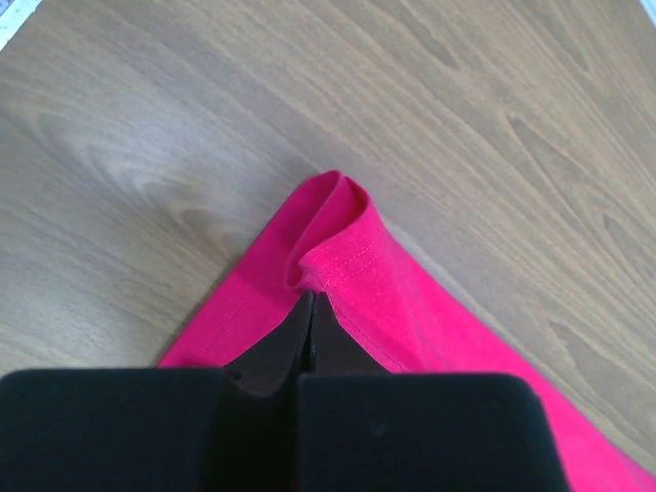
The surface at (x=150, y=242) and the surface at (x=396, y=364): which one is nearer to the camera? surface at (x=150, y=242)
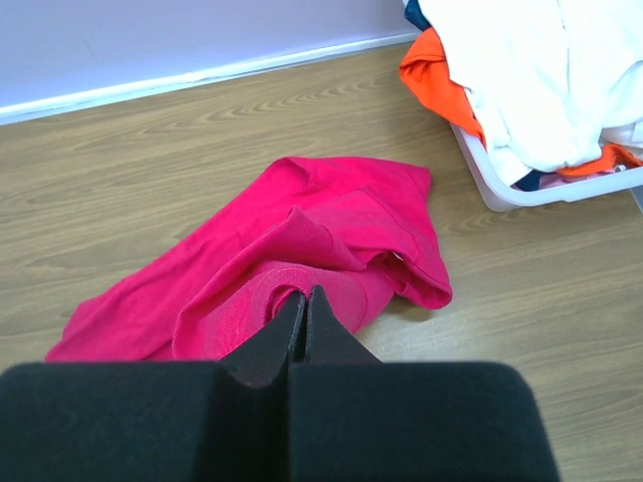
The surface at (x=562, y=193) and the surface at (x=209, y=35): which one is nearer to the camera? surface at (x=562, y=193)
